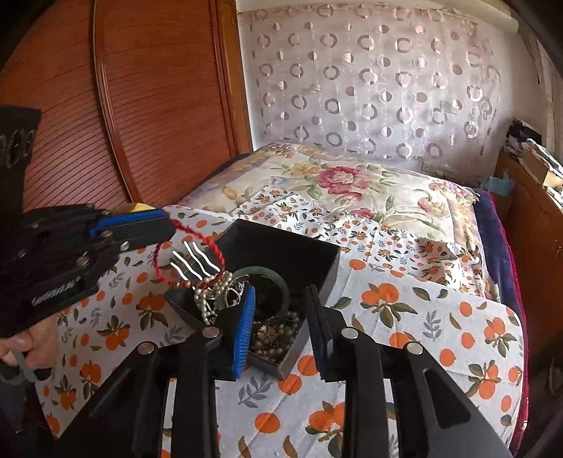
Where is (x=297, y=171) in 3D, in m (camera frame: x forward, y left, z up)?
(1.110, -0.082, 0.301)

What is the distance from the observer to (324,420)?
124mm

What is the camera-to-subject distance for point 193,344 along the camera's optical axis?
6.7 centimetres

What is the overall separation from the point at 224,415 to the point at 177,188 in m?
1.037

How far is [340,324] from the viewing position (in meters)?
0.084

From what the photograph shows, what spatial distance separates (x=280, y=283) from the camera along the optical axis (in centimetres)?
20.8

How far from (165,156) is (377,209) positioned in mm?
960

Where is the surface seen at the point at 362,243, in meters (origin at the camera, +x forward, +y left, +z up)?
(0.656, -0.256, -0.046)

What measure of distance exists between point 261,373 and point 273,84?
2.215m

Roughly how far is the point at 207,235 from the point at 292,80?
6.362 ft

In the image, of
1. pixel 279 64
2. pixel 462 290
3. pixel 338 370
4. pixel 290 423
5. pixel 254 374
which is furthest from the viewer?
pixel 279 64

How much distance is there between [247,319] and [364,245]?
62.2cm

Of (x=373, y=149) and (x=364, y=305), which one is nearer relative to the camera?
(x=364, y=305)

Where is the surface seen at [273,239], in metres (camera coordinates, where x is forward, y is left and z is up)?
(0.236, 0.008, -0.011)

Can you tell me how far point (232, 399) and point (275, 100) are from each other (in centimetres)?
222.9

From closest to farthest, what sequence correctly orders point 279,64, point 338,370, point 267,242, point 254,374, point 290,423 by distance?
point 338,370 → point 290,423 → point 254,374 → point 267,242 → point 279,64

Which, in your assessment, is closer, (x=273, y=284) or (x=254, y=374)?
(x=254, y=374)

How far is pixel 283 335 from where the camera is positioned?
0.161 metres

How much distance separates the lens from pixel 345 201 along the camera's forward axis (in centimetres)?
86.9

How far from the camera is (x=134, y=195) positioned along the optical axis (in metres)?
0.765

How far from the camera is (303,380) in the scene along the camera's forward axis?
156mm

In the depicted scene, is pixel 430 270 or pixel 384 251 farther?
pixel 384 251

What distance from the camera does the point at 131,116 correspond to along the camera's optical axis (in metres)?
0.639
